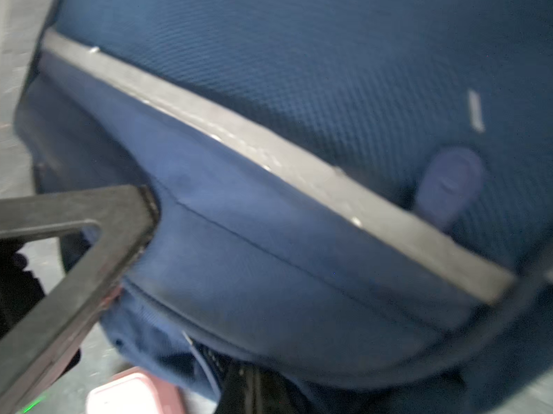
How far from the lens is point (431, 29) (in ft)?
0.181

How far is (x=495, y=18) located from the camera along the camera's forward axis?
0.181ft

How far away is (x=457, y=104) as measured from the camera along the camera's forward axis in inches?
2.17

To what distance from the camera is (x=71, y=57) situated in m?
0.082

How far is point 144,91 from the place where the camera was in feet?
0.225

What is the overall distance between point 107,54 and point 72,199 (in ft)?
0.162

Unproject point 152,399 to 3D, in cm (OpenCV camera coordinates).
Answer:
(-10.5, 15.2, 18.8)

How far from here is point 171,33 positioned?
0.226 feet

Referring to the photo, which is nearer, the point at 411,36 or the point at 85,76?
the point at 411,36

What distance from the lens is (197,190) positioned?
6.6 centimetres

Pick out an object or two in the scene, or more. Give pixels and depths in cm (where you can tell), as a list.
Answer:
- bag (296,252)
- pink flat case (129,396): 19.4 cm

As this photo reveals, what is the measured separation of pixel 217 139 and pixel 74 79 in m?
0.071

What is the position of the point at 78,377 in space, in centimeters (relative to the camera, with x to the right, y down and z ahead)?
(-22.8, 18.5, 25.0)

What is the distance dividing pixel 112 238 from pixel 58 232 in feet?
0.064

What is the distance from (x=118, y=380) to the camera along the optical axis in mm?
198

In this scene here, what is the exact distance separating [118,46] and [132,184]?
0.047m
